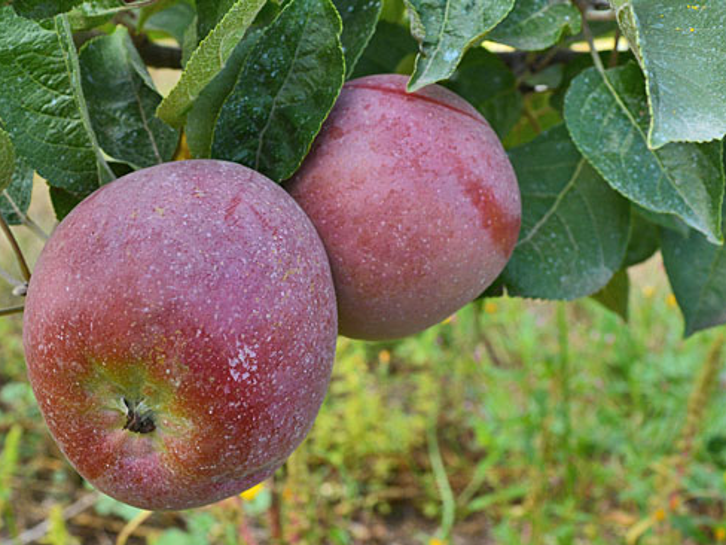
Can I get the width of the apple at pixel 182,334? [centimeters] 8
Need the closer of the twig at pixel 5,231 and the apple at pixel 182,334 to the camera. apple
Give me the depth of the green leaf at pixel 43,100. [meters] 0.29
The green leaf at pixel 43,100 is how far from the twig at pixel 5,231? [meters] 0.04
